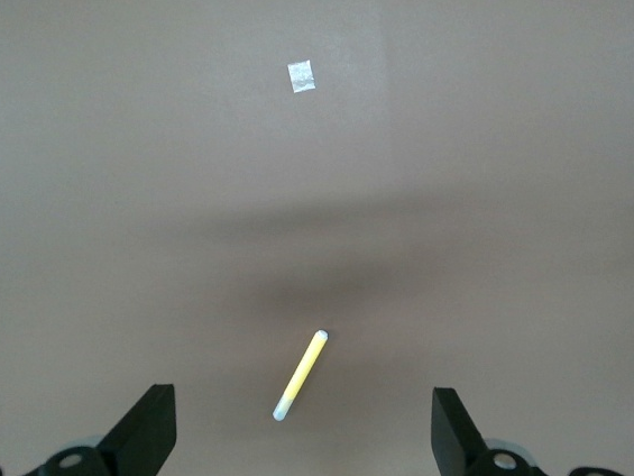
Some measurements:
Camera distance of the point at (180,174)?
492 mm
Camera distance of the point at (460,177)?
487 mm
Camera distance of the point at (342,115)?
473 mm
Camera distance of the point at (149,230)?
509 mm
Camera distance of the point at (281,80)?
464 mm
Camera distance of the point at (459,351)?
542 mm
what is distance of the point at (91,318) to the camera
537 mm
distance the point at (460,177) and the point at (149,230)
362 mm
